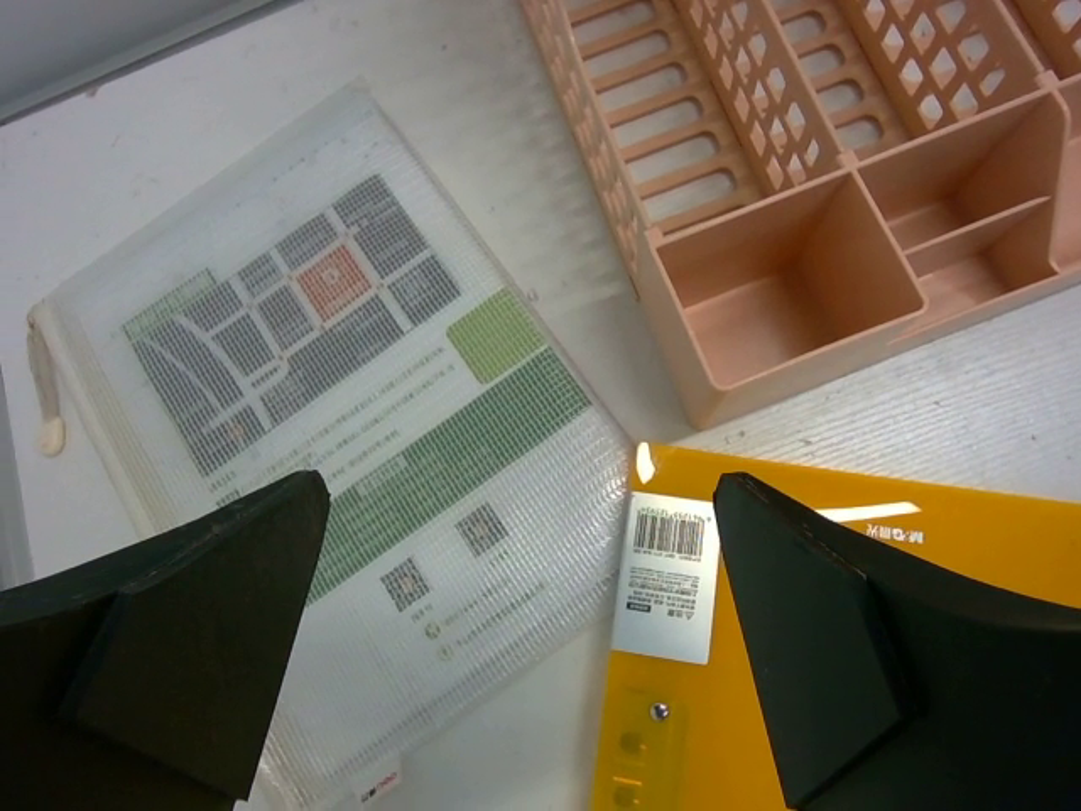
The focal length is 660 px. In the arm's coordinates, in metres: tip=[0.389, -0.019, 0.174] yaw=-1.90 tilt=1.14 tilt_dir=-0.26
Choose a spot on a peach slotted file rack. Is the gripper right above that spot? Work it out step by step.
Peach slotted file rack: at (838, 181)
Spot straight below the gripper: (581, 535)
Offset right in the image ≈ 0.108 m
Offset up in the image ≈ 0.128 m
Image right, in the arm's axes = (cos(yaw), sin(yaw)) = (cos(-1.90), sin(-1.90)) = (-0.323, -0.946)
Image up, in the arm's axes = (-sin(yaw), cos(yaw)) = (0.946, -0.323)
Move = offset right × image right + offset up × image up = 0.108 × (-0.323, -0.946) + 0.128 × (0.946, -0.323) = (0.086, -0.144) m
New position = tip + move = (0.389, -0.019) + (0.086, -0.144) = (0.475, -0.163) m
Length of the move = √(0.086² + (-0.144)²) = 0.168 m
Lined up (within 0.02 m)? 0.168 ≥ 0.02, so no
